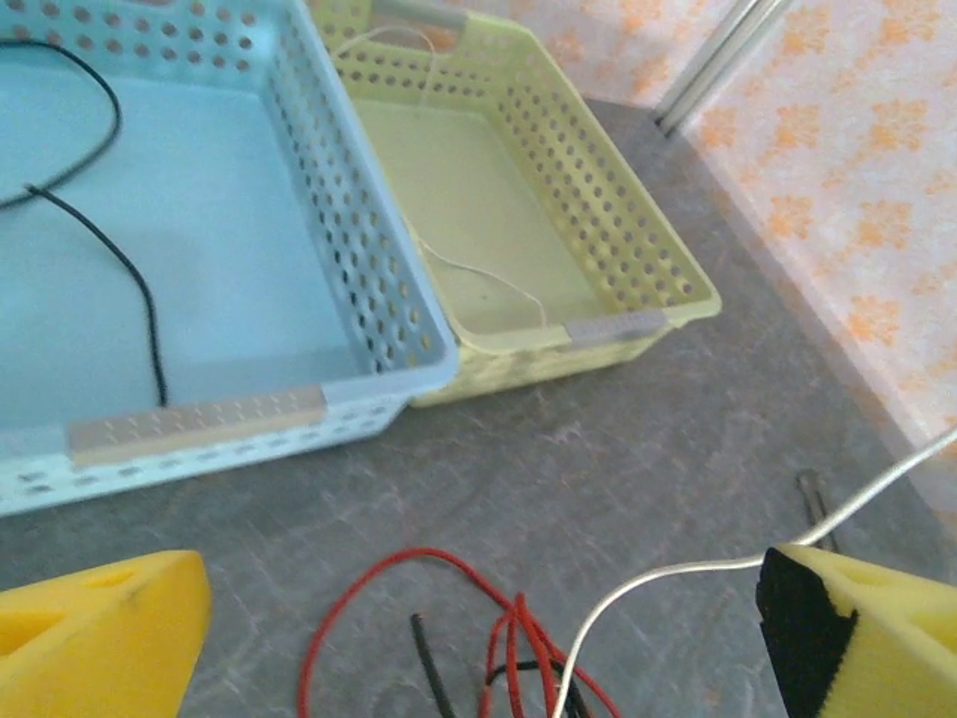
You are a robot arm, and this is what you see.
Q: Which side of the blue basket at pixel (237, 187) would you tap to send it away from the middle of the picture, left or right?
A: right
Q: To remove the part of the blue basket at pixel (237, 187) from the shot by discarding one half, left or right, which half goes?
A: left
